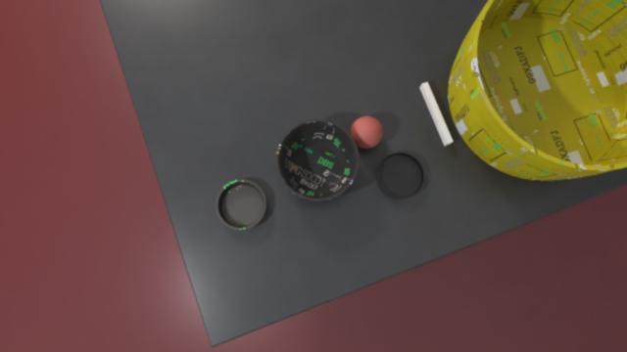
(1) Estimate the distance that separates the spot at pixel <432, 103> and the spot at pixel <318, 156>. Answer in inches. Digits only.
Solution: 6.8
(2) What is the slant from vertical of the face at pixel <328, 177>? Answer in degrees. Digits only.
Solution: 89
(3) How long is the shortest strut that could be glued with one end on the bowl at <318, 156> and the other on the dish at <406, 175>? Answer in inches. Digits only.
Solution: 1.3
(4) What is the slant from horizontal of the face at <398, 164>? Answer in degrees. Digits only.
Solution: 0
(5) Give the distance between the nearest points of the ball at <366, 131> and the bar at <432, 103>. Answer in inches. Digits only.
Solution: 3.1
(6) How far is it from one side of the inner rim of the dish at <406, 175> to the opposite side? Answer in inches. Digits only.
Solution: 2.4
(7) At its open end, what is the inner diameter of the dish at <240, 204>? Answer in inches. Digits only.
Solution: 2.4
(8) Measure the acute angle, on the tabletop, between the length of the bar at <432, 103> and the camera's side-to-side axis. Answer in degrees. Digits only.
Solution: 70
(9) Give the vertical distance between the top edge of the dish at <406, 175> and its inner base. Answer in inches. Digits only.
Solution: 0.3
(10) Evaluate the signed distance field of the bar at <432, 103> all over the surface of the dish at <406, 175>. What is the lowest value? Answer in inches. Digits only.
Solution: 1.8
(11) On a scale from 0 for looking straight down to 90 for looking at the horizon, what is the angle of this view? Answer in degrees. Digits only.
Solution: 10
